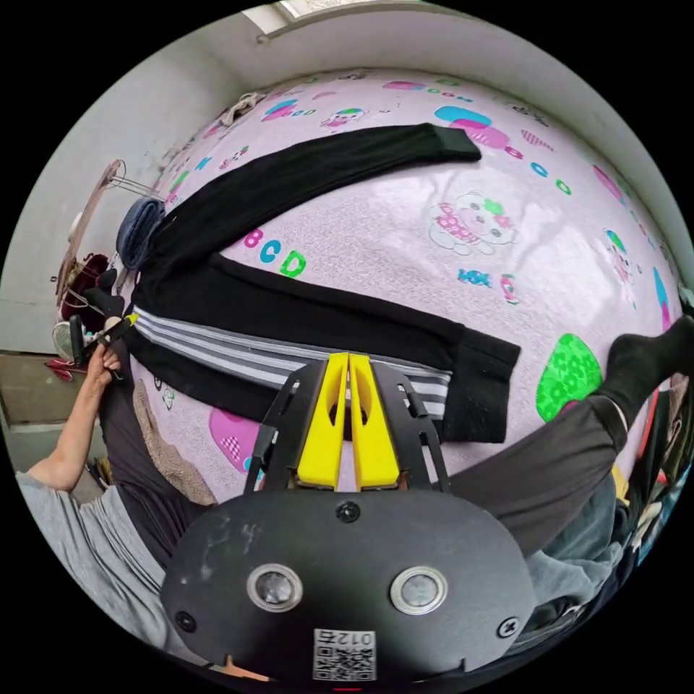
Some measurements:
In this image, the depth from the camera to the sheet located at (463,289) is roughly 233 mm.
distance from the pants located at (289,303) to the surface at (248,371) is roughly 125 mm
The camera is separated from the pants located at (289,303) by 291 mm.
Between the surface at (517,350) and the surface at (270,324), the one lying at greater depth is the surface at (270,324).
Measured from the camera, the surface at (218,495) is 328 mm away.
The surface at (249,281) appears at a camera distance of 315 mm.
